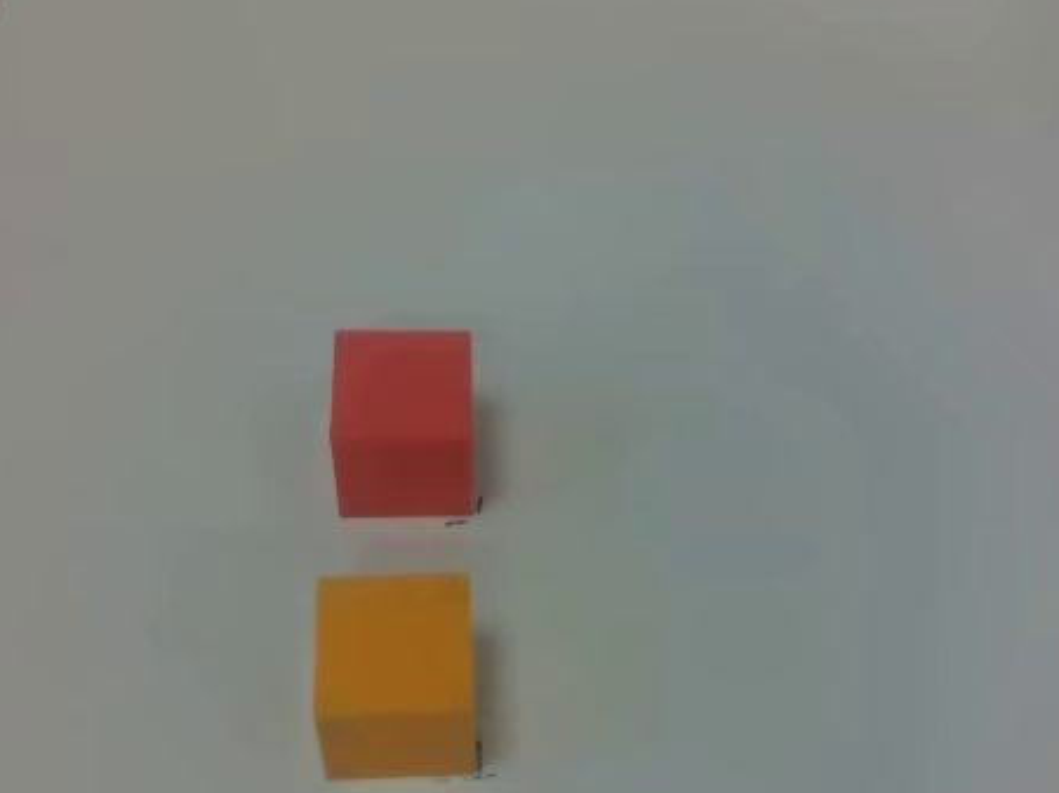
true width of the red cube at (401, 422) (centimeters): 4.1
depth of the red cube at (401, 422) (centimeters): 41.1
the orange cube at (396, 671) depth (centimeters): 36.5
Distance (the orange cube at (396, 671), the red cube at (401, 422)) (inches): 3.2
